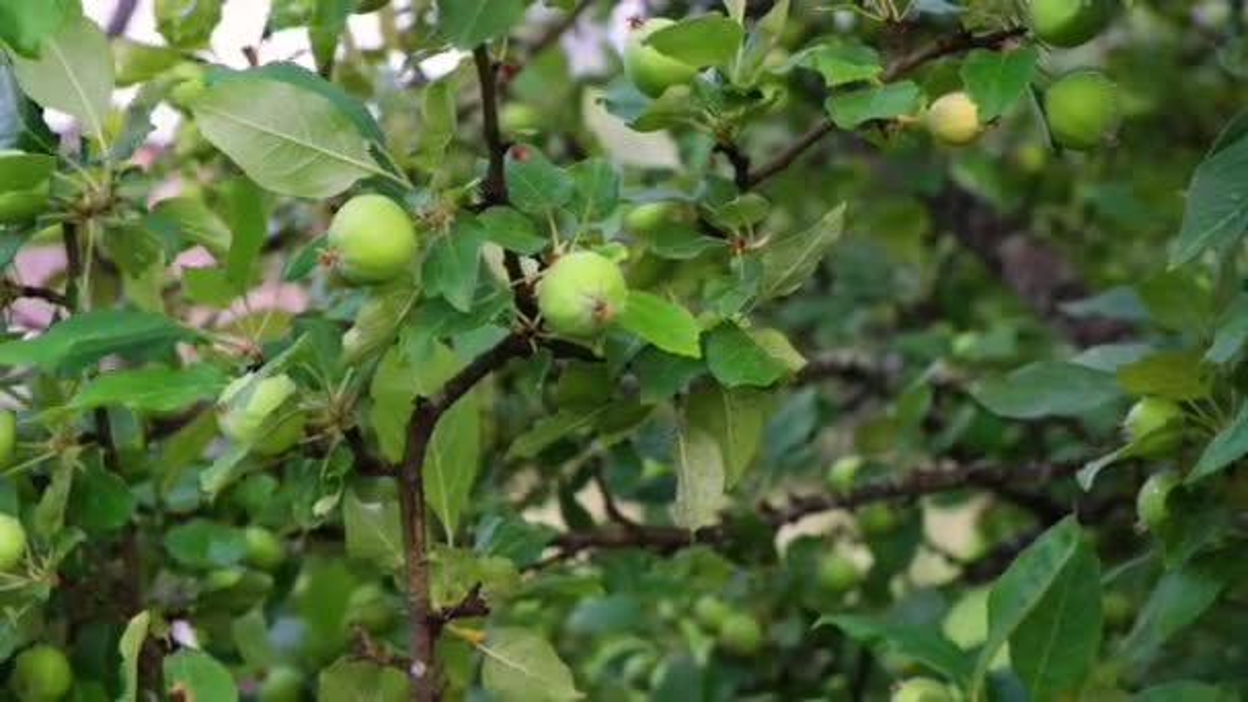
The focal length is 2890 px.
How far does the green leaf located at (284,136) lie from the point of view of this shot in centimeters? Number only.
109.2
Has the unripe apple located at (372,239) got more than 50 centimeters of space between it and the camera? (yes/no)
Yes
In this picture, how far from the camera is the point at (296,122) in centimeters? Number only.
109.3
